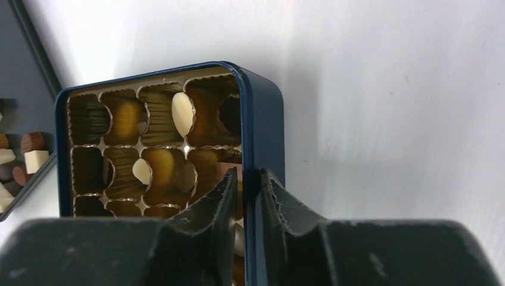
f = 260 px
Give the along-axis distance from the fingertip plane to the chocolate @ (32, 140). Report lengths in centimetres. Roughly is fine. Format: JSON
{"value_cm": 12}
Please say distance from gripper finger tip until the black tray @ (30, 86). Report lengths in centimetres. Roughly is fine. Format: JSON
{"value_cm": 36}
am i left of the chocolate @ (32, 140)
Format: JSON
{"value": false}
